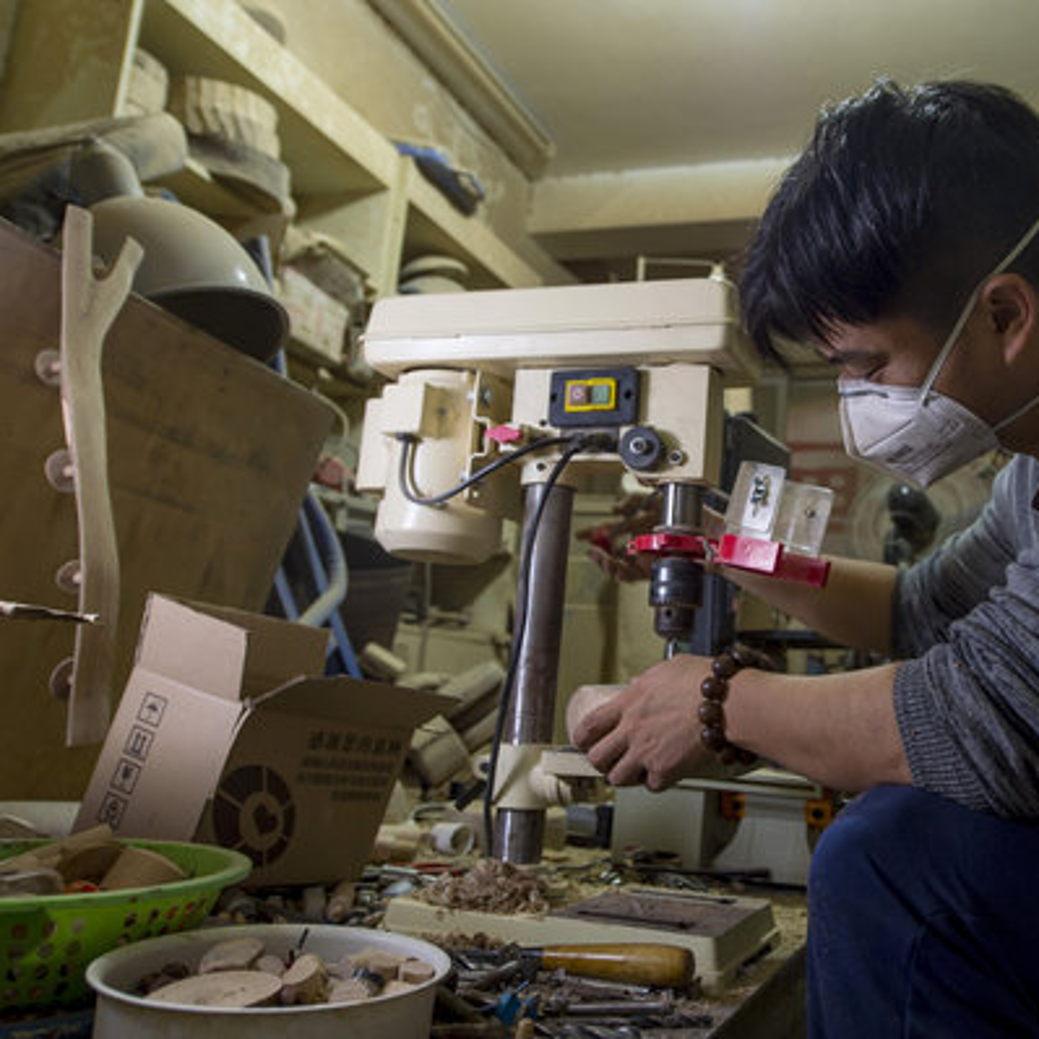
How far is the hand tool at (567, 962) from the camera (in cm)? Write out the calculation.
Edges: (458, 962), (695, 962)
Physical size parallel to the image plane: about 16.4 cm
Size in the image = 695 - 458 = 237 px
Focal length: about 950 px
Depth = focal length * physical size / size in the image = 950 * 16.4 / 237 = 65.7 cm
